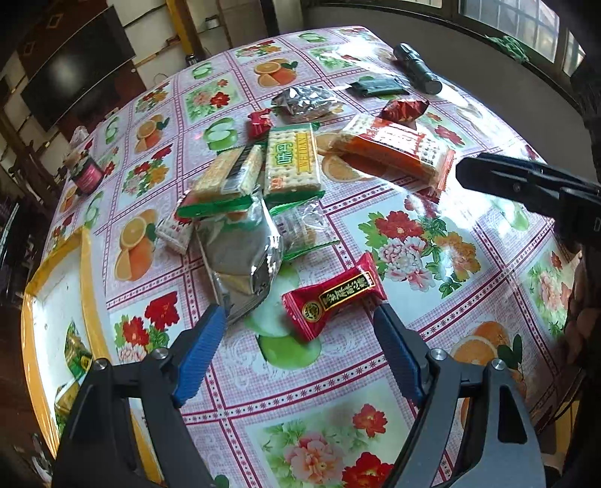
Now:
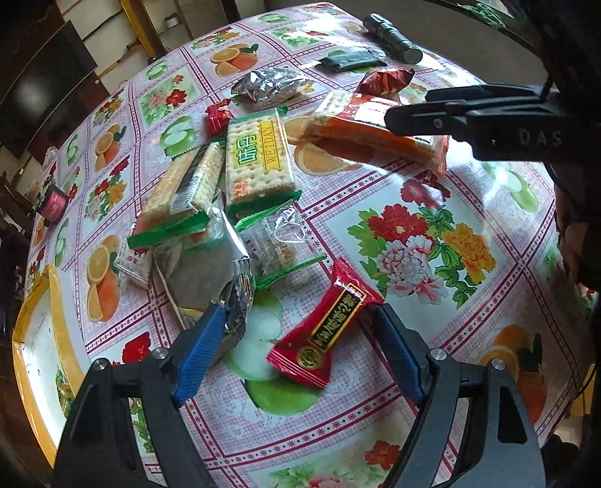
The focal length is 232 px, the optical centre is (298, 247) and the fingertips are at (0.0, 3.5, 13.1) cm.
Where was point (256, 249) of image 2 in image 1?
[285, 230]
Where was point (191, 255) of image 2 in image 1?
[229, 231]
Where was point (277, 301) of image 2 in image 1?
[296, 273]
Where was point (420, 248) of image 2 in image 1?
[415, 246]
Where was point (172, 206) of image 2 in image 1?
[223, 188]
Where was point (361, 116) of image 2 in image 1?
[379, 138]
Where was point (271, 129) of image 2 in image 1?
[305, 140]
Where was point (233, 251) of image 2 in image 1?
[267, 230]
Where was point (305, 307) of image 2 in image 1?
[318, 279]
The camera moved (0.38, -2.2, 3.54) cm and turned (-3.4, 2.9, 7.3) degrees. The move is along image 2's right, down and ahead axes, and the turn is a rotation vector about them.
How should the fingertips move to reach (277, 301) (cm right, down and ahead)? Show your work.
Match in image 1: (296, 273)
Lens distortion: small
Without the rotation = (296, 273) rotated by (3.4, -2.9, -7.3) degrees = (287, 260)
Shift in y = 260 - 301 = -41 px
Pixels from centre = 260 - 247 = 13 px
Depth = (focal length * move down - pixels from centre * move ahead) / shift = (232 * (-2.2) - 13 * 3.54) / (-41) = (-510.4 - 46.02) / (-41) = -556.42 / (-41) = 13.6 cm
Right of the camera = (x - centre x) * depth / focal length = (277 - 298) * 13.6 / 232 = -1.2 cm
Down from the camera = (y - centre y) * depth / focal length = (301 - 247) * 13.6 / 232 = 3.2 cm
Offset = (right, down, depth) - fingertips = (-1.2, 3.2, 13.6) - (0.0, 3.5, 13.1) = (-1.2, -0.3, 0.5) cm
Between the fingers? maybe
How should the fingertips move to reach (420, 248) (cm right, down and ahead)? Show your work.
Match in image 1: (415, 246)
Lens distortion: too large to triangulate
Depth: about 13.1 cm
Right of the camera: about 7.7 cm
Down from the camera: about 0.1 cm
Offset = (right, down, depth) - fingertips = (7.7, 0.1, 13.1) - (0.0, 3.5, 13.1) = (7.7, -3.4, 0.0) cm
Between the fingers? no
